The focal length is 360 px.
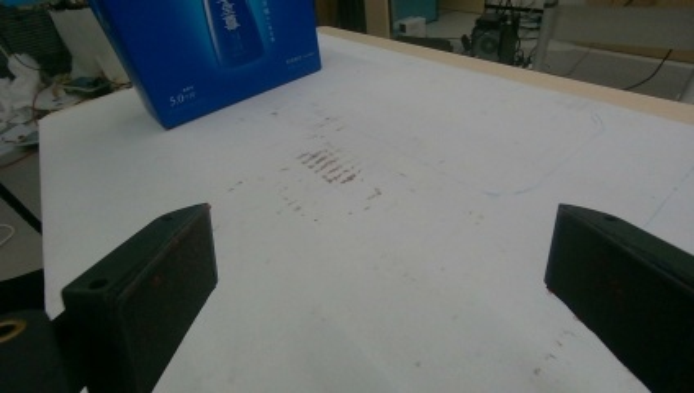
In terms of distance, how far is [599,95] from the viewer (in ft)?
1.382

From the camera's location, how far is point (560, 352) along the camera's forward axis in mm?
201

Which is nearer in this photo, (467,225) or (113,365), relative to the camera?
(113,365)

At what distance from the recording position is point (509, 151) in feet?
1.167

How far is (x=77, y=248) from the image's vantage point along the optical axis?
337 millimetres

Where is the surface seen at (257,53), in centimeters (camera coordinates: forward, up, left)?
(53.2, 21.5, 13.3)

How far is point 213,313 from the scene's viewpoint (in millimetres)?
256

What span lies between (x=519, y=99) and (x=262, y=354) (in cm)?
40.3

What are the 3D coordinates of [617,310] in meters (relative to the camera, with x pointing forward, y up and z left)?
(0.077, -0.025, -0.059)

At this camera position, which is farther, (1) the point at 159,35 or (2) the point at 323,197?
(1) the point at 159,35

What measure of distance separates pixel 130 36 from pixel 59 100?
3486 millimetres

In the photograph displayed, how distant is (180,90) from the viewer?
0.492m

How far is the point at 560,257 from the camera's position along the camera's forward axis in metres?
0.092

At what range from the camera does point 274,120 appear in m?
0.489

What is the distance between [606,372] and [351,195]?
22.2 cm

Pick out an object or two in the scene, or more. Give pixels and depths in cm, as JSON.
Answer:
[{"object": "carton", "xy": [213, 49], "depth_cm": 49.2}]

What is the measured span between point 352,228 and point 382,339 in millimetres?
104

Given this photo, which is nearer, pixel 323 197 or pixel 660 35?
pixel 323 197
